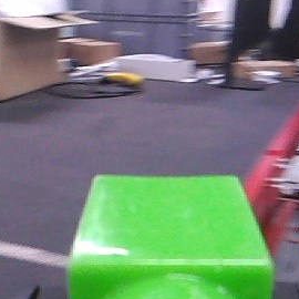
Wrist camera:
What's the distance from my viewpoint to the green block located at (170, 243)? 9.6 cm.
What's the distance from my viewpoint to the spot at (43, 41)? 177.4 cm.
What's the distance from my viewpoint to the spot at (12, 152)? 108.8 cm.
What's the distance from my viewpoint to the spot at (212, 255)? 9.3 cm.
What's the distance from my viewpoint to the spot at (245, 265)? 9.1 cm.
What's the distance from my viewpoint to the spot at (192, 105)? 157.3 cm.
